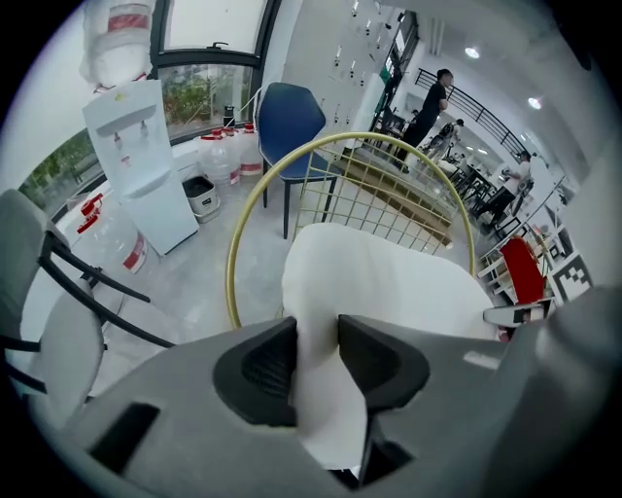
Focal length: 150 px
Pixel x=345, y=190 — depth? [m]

1.551

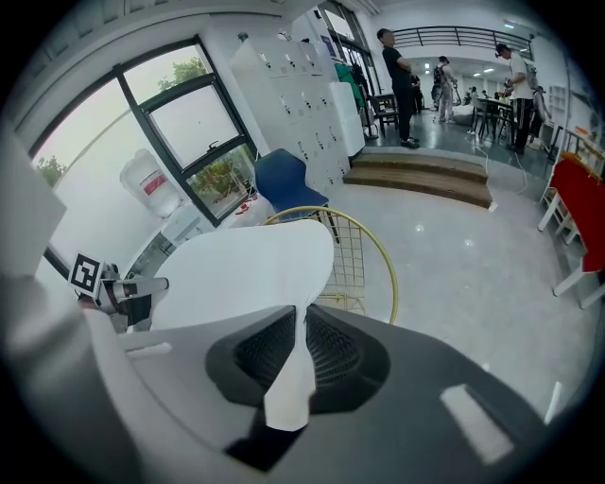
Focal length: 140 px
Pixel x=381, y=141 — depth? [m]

1.924

